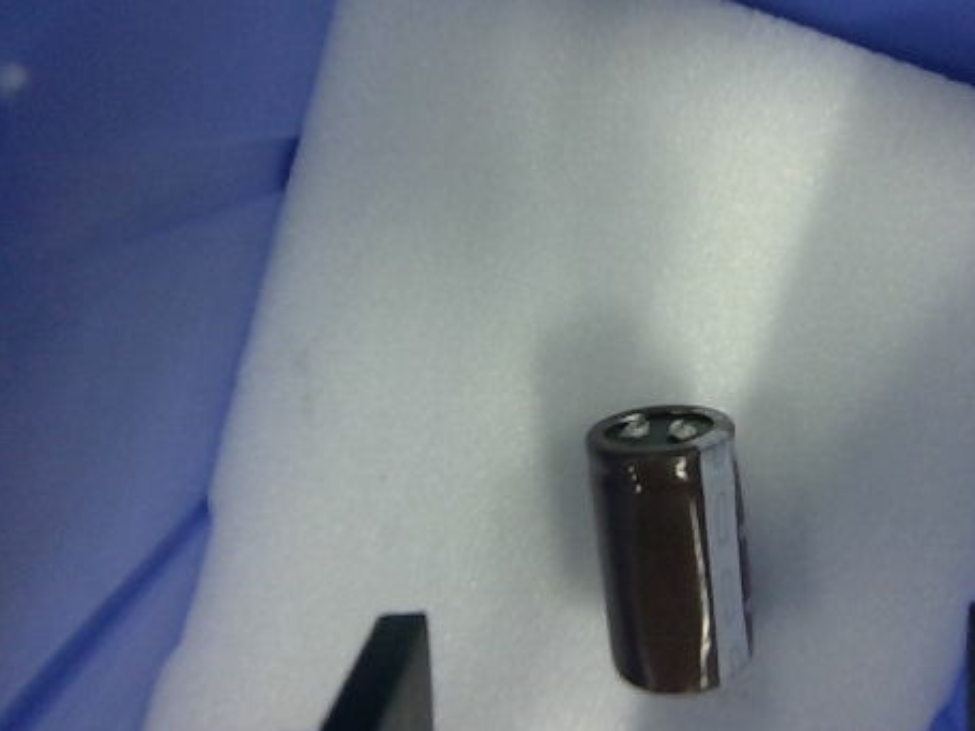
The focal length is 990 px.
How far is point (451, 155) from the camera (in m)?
0.212
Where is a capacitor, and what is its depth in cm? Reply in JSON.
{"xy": [665, 470], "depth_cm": 20.1}
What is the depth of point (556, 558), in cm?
23.0
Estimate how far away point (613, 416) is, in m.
0.218
